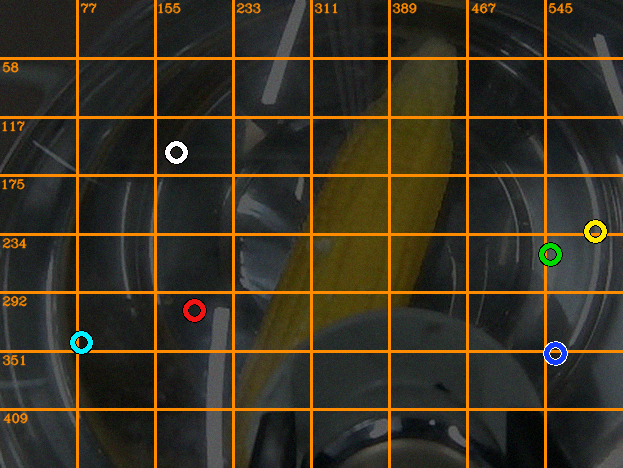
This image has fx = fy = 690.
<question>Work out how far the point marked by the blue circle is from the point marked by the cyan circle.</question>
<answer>7.1 inches.</answer>
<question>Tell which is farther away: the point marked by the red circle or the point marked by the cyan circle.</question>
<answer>The point marked by the red circle.</answer>
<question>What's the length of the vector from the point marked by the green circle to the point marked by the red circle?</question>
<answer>5.8 inches.</answer>
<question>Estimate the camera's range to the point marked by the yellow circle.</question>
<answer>10.4 inches.</answer>
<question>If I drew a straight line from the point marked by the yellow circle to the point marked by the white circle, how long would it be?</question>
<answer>6.4 inches.</answer>
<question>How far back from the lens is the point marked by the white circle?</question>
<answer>10.1 inches.</answer>
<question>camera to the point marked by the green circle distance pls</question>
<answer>11.0 inches.</answer>
